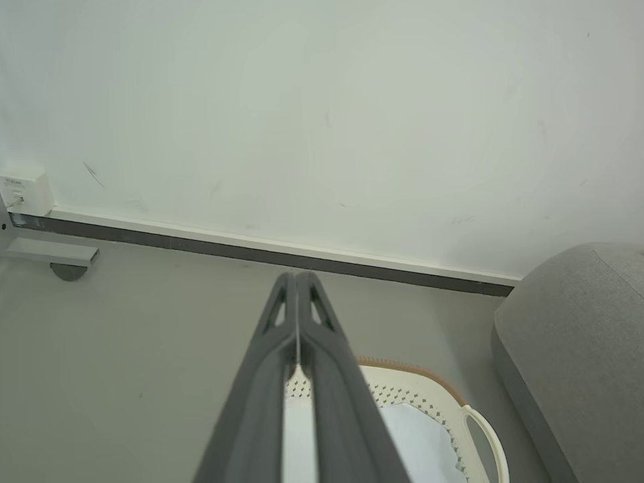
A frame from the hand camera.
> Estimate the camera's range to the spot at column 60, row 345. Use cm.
52.8 cm
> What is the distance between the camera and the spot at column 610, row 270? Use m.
0.520 m
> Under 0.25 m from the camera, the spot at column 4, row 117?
No
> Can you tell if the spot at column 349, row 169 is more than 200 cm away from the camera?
No
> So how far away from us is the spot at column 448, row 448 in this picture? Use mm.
470 mm
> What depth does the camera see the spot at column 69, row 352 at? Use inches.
20.5 in
